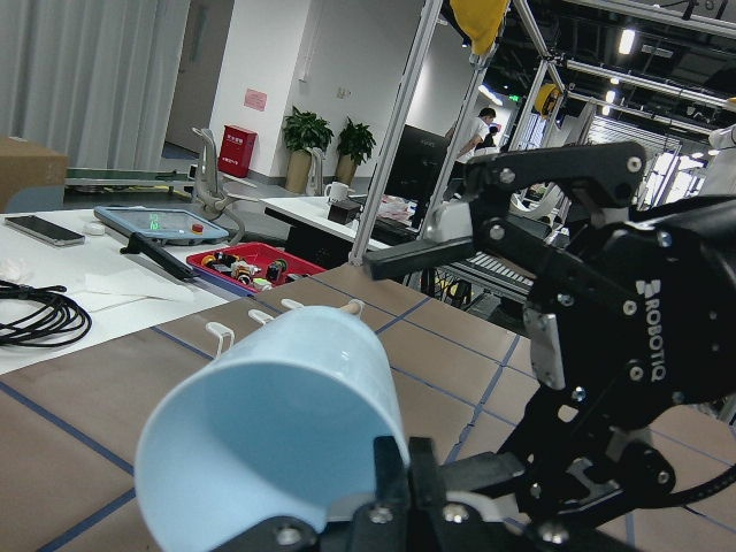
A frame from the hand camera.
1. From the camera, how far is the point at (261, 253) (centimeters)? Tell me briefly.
The distance between the lens and the point at (261, 253) is 143.1cm.
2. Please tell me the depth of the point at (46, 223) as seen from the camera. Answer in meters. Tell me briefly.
The range from the camera to the point at (46, 223) is 1.236m.
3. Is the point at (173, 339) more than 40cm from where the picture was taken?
yes
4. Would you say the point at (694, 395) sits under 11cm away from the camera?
no
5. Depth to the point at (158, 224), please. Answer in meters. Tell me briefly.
The range from the camera to the point at (158, 224) is 1.382m.
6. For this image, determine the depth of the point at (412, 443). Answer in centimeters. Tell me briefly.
The distance from the camera to the point at (412, 443) is 15.3cm.
